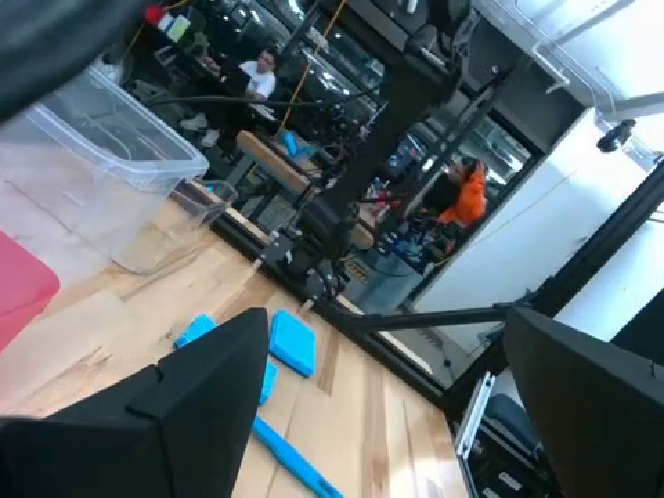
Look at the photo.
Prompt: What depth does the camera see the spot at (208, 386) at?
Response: 3 in

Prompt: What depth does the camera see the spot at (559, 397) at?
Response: 3 in

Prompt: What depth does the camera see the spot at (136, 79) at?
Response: 163 in

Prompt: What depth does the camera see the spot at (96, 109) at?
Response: 18 in

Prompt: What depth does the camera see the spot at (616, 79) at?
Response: 147 in

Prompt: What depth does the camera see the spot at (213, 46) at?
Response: 162 in

